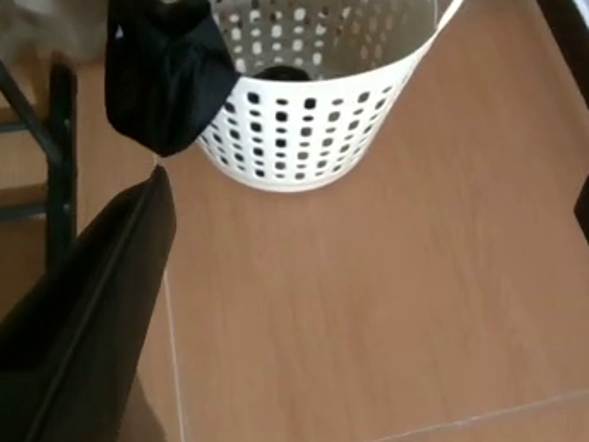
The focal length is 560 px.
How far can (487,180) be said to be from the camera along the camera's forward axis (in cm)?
97.8

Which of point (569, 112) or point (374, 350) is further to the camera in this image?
point (569, 112)

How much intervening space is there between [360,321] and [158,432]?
331 millimetres

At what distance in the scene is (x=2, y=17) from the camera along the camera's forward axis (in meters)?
1.015

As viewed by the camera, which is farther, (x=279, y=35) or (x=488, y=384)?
(x=279, y=35)

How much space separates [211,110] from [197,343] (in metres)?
0.363

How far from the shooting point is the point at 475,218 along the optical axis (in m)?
0.945

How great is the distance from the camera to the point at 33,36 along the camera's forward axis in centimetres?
106.1

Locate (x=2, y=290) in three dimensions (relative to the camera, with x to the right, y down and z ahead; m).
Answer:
(-0.436, 0.104, 0.864)

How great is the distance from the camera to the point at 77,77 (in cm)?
103.7

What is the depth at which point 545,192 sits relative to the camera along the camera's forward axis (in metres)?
0.973

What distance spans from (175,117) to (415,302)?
18.49 inches

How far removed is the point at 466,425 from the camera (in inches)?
31.50

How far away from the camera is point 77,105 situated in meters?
1.008

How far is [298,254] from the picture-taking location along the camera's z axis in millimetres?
904

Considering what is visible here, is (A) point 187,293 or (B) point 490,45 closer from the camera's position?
(A) point 187,293

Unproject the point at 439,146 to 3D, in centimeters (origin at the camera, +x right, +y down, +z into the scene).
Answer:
(26.6, -13.6, 100.4)

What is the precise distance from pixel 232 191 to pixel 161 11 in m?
0.348

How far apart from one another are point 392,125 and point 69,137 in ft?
1.841

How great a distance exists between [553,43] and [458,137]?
1.122 ft

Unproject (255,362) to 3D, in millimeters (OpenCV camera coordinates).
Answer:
(-55, 209, 829)
